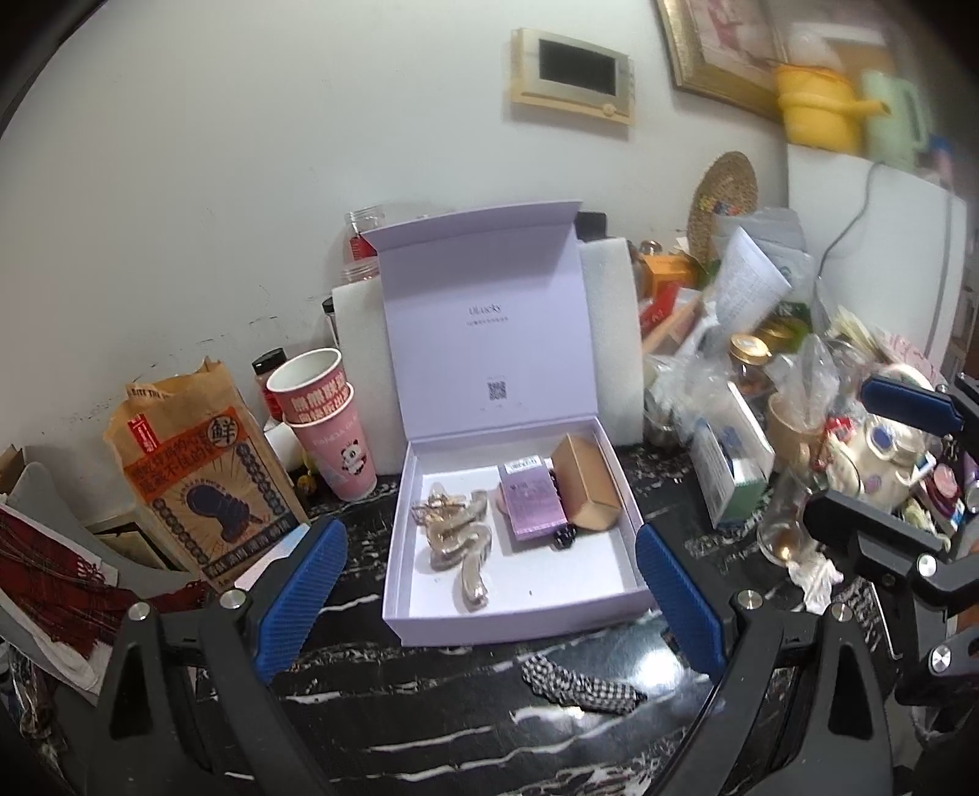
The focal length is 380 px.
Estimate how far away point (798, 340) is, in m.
0.404
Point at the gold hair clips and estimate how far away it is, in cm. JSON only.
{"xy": [456, 539], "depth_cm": 33.8}
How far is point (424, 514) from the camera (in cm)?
38.6
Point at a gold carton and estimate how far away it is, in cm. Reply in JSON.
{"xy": [587, 490], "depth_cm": 34.1}
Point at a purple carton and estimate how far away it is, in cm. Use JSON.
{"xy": [530, 504], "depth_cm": 35.9}
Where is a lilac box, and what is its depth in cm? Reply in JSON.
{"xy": [514, 624], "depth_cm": 26.3}
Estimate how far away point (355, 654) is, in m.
0.281
